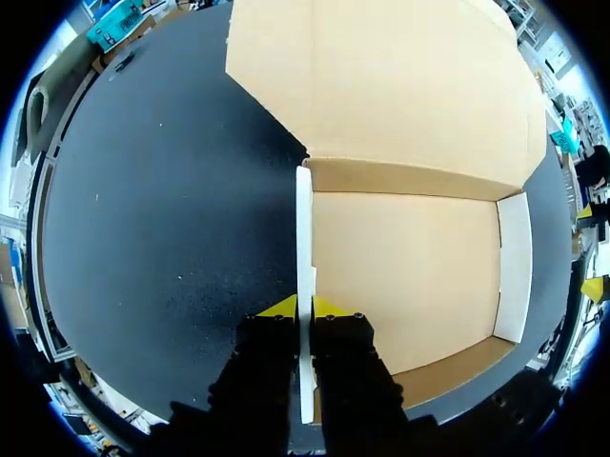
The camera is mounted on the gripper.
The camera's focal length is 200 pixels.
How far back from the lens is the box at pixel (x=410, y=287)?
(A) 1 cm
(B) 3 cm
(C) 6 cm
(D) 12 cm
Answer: (D) 12 cm
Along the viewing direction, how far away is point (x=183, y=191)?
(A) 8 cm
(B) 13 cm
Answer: (B) 13 cm
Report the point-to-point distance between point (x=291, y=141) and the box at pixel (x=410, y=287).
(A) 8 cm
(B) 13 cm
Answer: (B) 13 cm
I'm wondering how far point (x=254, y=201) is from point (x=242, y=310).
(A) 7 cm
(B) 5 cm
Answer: (A) 7 cm
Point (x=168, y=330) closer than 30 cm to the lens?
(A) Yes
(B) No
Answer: (A) Yes
